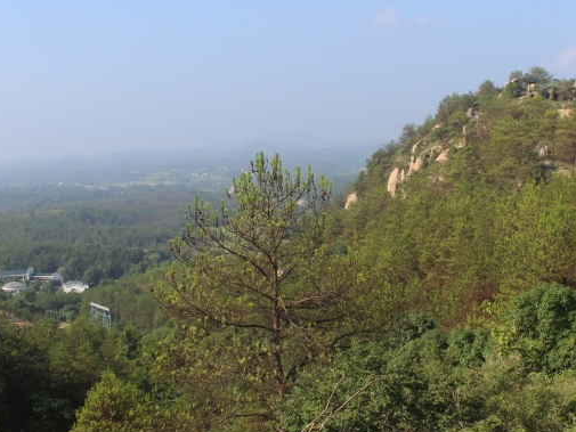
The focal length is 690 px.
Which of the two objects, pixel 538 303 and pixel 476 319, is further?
pixel 476 319

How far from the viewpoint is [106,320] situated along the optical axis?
68.1 metres

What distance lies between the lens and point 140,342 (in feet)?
145

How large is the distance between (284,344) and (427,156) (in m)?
42.3

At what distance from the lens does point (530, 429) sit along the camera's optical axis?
783 centimetres

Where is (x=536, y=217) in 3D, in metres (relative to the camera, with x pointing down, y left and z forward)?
(0.03, -7.37, 20.20)

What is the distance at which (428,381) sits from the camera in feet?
26.2

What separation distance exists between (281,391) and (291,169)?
375 centimetres

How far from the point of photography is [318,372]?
8.85 m

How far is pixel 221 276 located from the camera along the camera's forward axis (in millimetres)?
11193

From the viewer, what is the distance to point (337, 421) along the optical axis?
723 centimetres

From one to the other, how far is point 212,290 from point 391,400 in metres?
4.53

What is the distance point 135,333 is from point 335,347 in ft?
119

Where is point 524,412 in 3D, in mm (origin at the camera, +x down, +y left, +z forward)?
(2231, -2695, 7868)

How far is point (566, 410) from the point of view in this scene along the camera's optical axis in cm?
815

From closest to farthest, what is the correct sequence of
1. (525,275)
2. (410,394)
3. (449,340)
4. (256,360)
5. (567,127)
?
1. (410,394)
2. (256,360)
3. (449,340)
4. (525,275)
5. (567,127)

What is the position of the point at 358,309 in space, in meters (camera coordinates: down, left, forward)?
(1.71, -1.31, 12.65)

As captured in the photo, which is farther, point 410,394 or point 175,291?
point 175,291

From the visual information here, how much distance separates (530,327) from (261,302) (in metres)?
6.59

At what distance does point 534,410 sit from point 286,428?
2.84 m

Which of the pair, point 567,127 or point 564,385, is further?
point 567,127

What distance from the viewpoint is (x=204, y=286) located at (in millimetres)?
11269

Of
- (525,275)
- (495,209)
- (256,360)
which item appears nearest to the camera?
(256,360)
